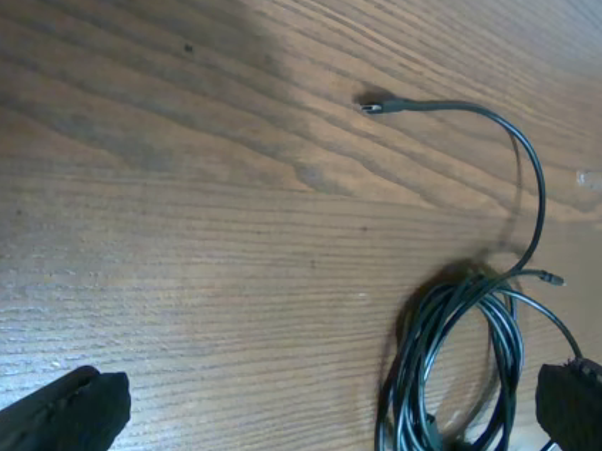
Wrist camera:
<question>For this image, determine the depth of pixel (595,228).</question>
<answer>~42.9 cm</answer>
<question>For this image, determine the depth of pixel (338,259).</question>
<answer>~24.4 cm</answer>
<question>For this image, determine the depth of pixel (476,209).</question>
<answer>~31.4 cm</answer>
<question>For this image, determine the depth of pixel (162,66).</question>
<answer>~18.8 cm</answer>
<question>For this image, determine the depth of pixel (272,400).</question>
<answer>~22.3 cm</answer>
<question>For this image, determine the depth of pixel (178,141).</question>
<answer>~19.3 cm</answer>
